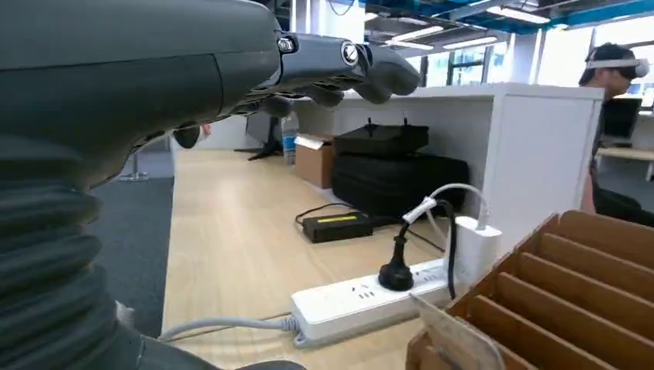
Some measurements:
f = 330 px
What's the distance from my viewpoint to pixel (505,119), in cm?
42
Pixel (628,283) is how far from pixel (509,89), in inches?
11
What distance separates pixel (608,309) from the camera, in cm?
20
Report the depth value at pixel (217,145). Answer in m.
1.60
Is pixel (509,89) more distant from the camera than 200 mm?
Yep
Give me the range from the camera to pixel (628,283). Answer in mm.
207
